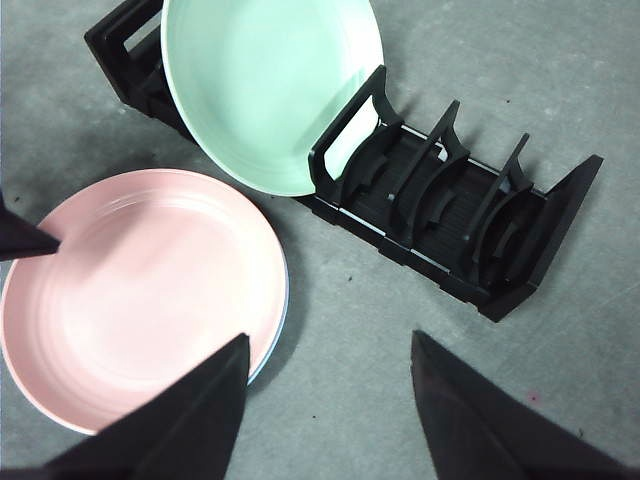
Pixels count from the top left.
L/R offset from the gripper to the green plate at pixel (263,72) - left 5.1 centimeters
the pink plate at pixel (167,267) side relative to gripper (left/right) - left
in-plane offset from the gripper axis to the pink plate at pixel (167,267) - left 13.0 centimeters / down 8.2 centimeters
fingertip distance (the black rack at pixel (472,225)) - 20.6 centimeters
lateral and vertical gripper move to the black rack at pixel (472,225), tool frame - right 9.6 centimeters / down 2.9 centimeters
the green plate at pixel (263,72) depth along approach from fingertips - 27.6 centimeters
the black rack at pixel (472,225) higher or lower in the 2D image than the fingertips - higher
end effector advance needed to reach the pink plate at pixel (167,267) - 22.8 centimeters
